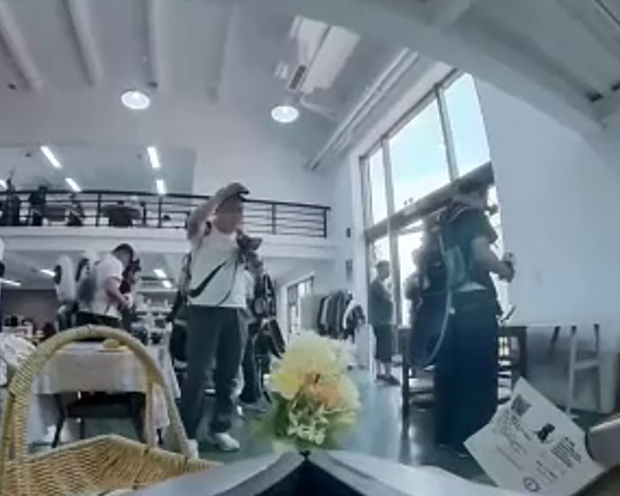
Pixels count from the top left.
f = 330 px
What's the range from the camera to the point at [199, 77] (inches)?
210.5
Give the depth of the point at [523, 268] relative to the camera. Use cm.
297.1
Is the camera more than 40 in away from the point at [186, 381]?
yep
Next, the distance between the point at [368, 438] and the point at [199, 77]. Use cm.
593.0
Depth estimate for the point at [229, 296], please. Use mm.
1883
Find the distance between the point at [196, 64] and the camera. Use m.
5.060
